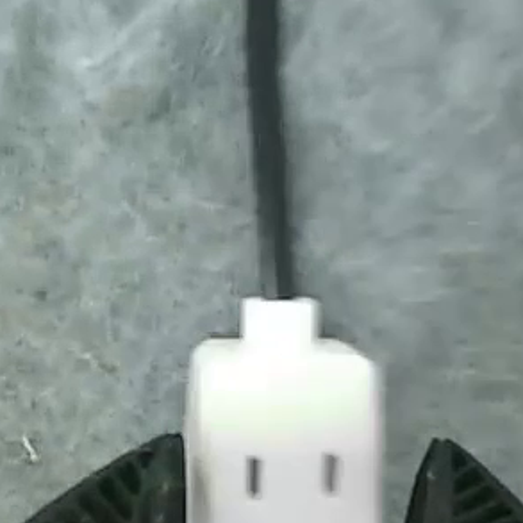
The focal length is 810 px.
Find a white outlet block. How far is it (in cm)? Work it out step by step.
Pixel: (284, 514)
Endpoints: (186, 481), (381, 481)
Apparent span = 381 - 186 = 195 px
Actual span ≈ 3.0 cm
Depth = focal length · actual span / apparent span = 810 · 3.0 / 195 = 12.5 cm
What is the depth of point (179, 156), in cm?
13.1
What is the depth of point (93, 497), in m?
0.112
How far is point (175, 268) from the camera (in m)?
0.134
